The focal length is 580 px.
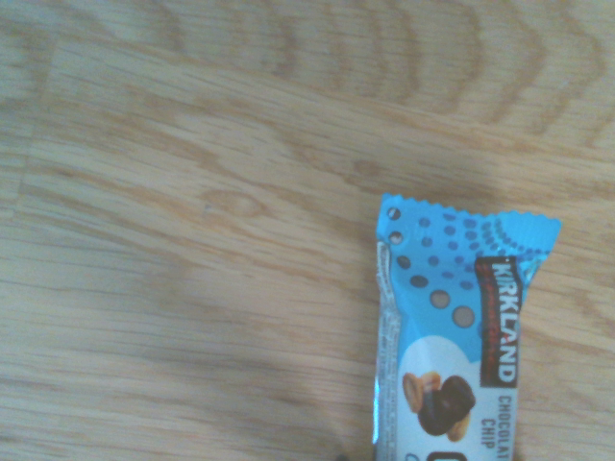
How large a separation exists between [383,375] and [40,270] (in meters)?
0.09

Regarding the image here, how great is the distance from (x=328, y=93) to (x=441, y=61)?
0.03 metres

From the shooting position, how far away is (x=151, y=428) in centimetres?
14.3

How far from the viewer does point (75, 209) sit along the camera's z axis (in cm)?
14.3

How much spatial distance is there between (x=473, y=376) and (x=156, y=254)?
3.11 inches

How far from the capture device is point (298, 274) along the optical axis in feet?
0.47

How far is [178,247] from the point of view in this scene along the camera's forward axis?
14.4 cm

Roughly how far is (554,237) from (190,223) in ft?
0.28

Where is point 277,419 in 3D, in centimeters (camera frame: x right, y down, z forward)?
(-0.8, 4.8, 14.4)

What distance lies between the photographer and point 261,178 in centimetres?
14.4

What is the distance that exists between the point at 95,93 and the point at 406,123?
3.02 inches

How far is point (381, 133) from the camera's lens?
145mm

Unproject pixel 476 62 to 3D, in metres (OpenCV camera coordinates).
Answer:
(0.042, -0.040, 0.146)

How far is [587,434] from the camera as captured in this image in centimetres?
14.7

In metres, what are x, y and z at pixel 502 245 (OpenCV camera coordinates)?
(0.044, 0.005, 0.133)

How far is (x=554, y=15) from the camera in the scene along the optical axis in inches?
5.78

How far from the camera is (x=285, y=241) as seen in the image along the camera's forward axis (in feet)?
0.47
